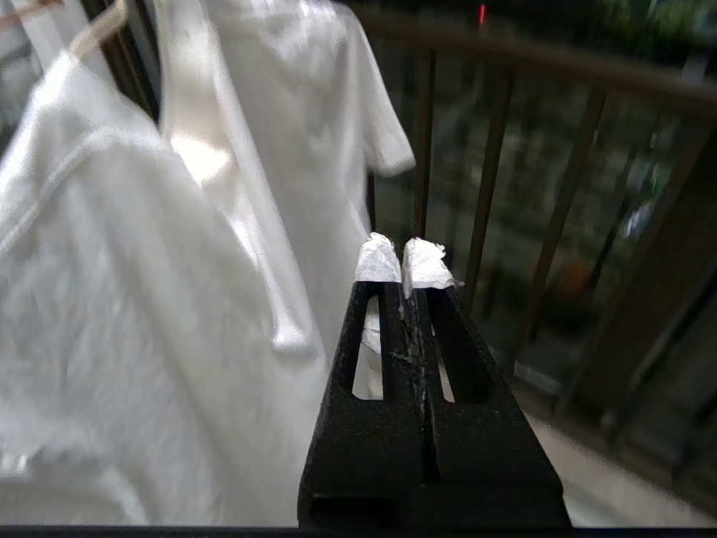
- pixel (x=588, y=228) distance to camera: 76 centimetres.
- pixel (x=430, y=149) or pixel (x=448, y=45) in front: Pixel (x=448, y=45).
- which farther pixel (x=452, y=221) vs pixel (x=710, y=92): Pixel (x=452, y=221).
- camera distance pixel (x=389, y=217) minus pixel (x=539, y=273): 22 centimetres.
